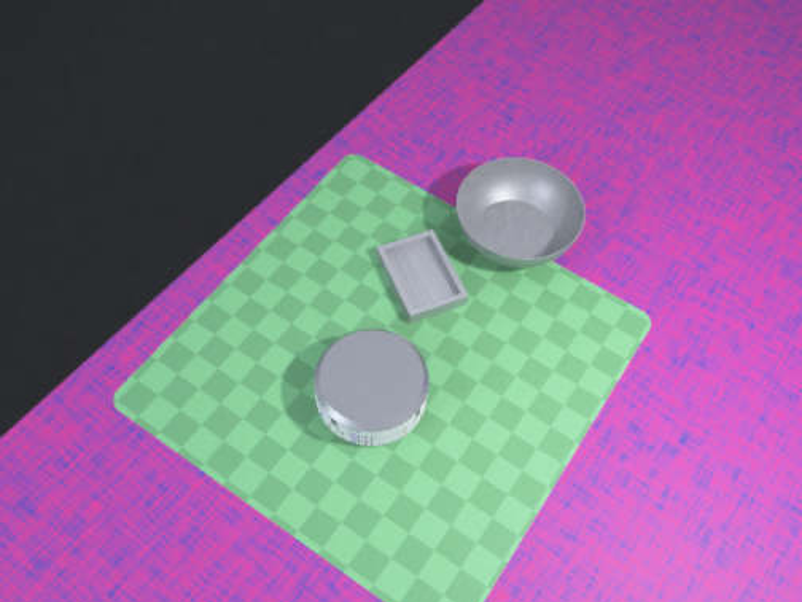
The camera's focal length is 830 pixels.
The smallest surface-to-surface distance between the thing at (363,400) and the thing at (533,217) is 103 mm.
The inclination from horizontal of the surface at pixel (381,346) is 0°.
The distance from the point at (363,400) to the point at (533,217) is 243 mm.
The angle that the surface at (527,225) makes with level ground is 0°.
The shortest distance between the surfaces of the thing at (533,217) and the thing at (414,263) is 21 mm.
